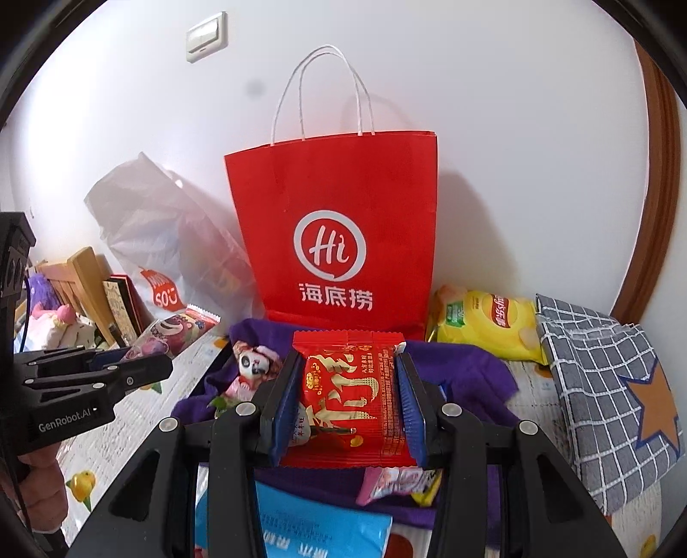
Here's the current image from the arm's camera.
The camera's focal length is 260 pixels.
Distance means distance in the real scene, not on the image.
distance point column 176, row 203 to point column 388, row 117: 0.309m
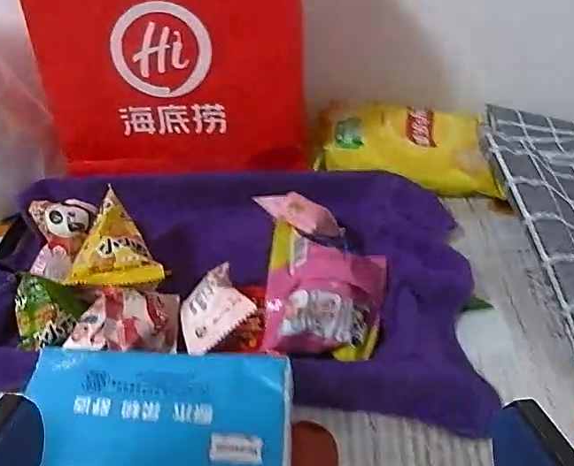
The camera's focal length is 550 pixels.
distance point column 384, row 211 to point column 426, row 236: 0.047m
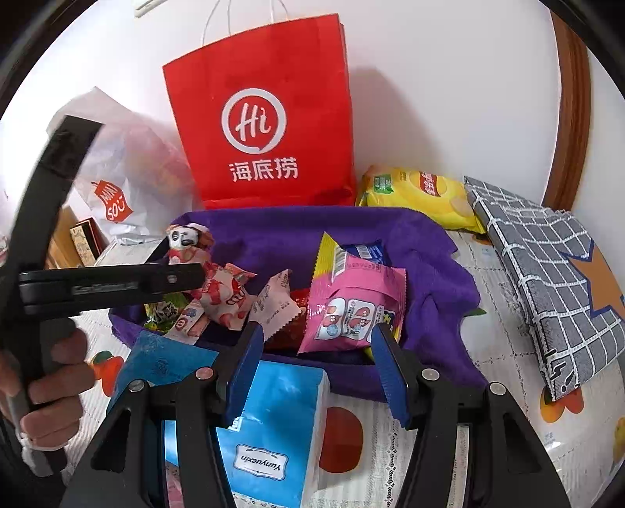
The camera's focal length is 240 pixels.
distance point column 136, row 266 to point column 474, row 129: 0.474m
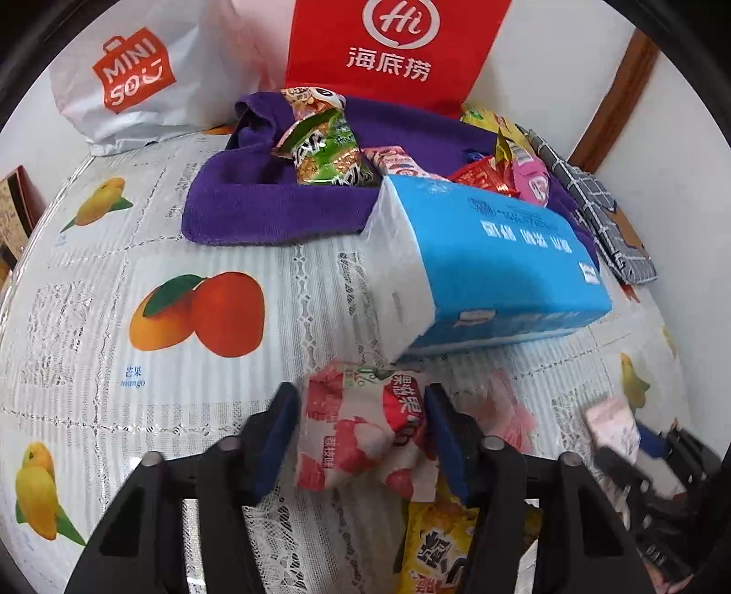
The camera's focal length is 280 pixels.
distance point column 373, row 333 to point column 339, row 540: 0.105m
